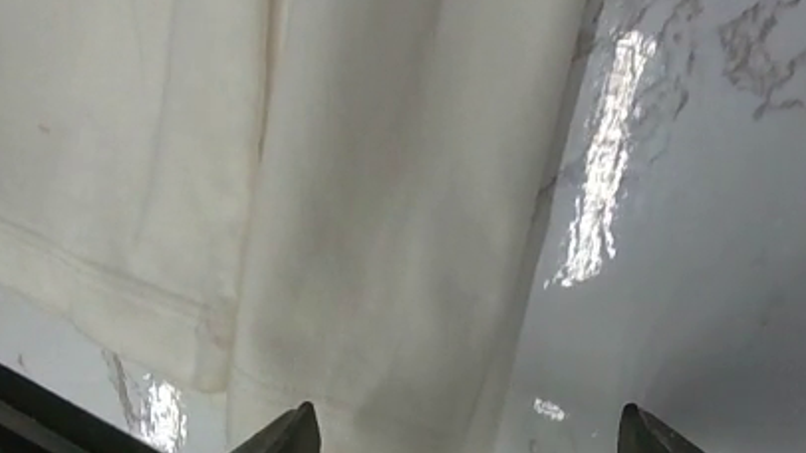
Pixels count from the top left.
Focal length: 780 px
Q: Hit the cloth seen at x=227, y=100 sideways toward the farthest side edge of the frame. Which way is that, right or left?
A: right
Q: Turned upside down by a half turn, would the image show the cloth seen at x=227, y=100 in its left half?
A: no
